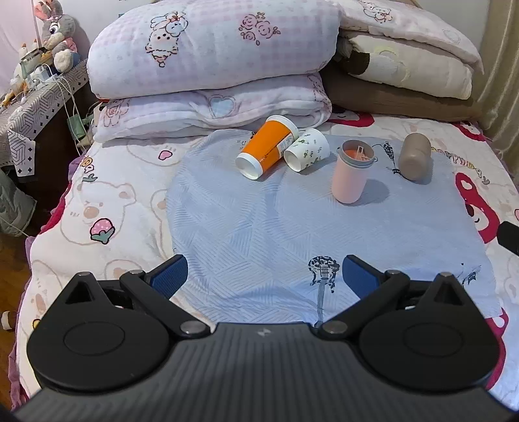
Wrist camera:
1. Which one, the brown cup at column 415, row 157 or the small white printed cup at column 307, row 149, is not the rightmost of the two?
The small white printed cup.
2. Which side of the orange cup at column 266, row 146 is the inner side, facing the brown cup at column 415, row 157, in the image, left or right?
Right.
